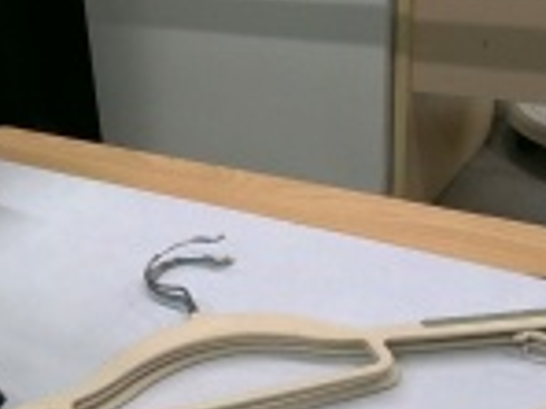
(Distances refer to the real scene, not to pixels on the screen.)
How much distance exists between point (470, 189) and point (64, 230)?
1.508 meters

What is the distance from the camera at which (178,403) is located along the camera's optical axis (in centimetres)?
37.0

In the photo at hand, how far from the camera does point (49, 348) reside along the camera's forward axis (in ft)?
1.352

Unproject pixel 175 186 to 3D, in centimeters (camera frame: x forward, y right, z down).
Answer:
(63.6, -7.9, -1.4)

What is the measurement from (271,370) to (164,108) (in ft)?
5.059

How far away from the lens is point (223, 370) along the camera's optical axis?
39.1 cm

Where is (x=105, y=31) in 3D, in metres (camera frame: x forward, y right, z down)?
(1.863, -0.390, -0.396)

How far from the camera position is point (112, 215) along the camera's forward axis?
55.4 centimetres

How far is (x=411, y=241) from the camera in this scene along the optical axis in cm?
54.0

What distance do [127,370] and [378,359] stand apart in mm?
120

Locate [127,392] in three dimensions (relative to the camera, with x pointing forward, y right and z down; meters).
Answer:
(0.377, -0.071, 0.091)

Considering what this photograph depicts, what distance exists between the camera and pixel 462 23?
1523 millimetres

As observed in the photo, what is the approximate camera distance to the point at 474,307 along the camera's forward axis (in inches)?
16.99

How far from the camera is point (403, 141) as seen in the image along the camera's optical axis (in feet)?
5.442

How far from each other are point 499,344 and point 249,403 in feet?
0.418

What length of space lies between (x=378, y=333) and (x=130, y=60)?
1.566 metres

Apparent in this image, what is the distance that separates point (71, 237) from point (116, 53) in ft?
4.650

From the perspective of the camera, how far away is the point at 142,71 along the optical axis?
186.5cm
